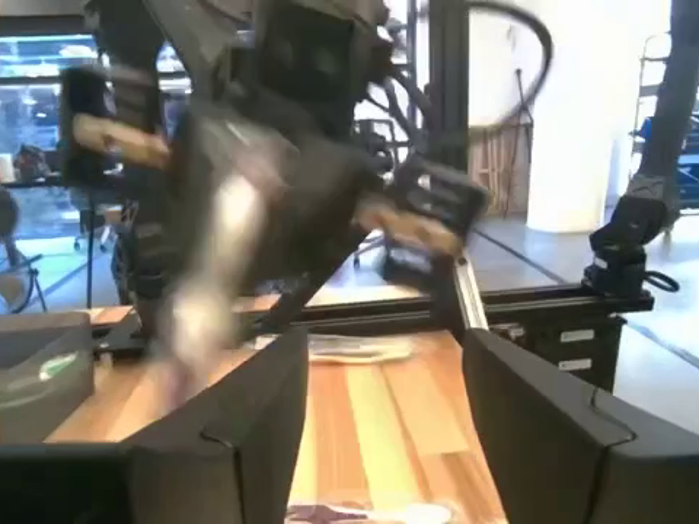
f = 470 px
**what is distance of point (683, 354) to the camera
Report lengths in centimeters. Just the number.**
219.4

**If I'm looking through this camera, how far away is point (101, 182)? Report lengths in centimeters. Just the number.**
21.7

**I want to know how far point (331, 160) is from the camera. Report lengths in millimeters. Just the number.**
183

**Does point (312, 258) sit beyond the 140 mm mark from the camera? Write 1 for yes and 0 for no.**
1

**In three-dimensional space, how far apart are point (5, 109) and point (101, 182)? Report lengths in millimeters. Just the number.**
4787

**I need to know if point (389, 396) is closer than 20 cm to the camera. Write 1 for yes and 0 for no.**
0

